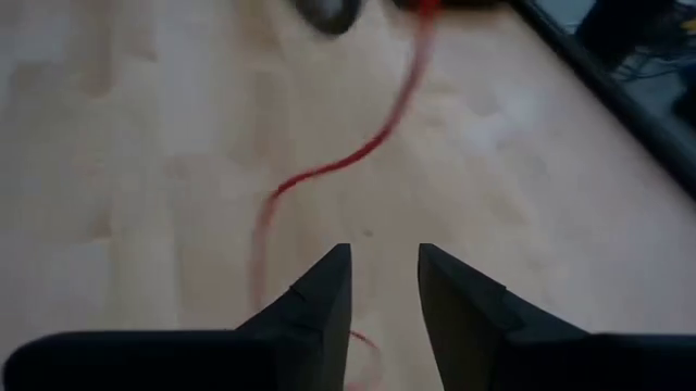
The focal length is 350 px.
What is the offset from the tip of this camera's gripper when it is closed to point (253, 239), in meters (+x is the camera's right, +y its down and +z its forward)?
(-0.085, 0.014, 0.163)

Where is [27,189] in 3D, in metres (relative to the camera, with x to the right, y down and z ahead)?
(-0.251, -0.006, 0.271)

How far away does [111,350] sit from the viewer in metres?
0.034

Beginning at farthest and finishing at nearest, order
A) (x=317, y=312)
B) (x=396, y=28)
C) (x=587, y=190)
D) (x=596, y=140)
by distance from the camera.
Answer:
(x=396, y=28) > (x=596, y=140) > (x=587, y=190) > (x=317, y=312)

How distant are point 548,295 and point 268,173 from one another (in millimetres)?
250

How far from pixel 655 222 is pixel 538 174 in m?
0.114

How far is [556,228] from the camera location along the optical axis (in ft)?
1.022

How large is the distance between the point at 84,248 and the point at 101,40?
245 millimetres

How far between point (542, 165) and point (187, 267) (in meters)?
0.333

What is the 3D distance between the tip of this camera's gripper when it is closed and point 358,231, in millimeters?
177

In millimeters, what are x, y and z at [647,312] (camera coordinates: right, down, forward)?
(237, 92, 278)

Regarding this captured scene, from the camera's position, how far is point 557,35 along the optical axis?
454 millimetres

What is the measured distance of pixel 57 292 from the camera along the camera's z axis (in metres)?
0.234

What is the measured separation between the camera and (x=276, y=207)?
0.288 meters

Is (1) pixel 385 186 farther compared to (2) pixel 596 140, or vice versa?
(2) pixel 596 140

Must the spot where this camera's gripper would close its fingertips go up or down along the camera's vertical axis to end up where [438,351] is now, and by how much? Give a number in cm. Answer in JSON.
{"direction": "down", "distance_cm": 1.8}

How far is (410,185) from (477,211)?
0.063 m

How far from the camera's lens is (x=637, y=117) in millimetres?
383

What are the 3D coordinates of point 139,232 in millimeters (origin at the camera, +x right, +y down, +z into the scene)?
(-159, 27, 263)

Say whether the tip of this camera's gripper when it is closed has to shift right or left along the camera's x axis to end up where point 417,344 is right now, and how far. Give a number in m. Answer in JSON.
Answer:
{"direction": "right", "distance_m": 0.035}

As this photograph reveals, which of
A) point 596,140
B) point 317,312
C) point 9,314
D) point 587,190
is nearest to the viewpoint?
point 317,312

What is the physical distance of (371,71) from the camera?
0.394m

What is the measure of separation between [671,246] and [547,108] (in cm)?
18.0

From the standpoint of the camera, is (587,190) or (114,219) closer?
(114,219)

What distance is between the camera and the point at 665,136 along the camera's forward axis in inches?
14.56

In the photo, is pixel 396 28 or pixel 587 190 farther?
pixel 396 28

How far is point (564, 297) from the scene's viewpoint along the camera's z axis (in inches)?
10.90
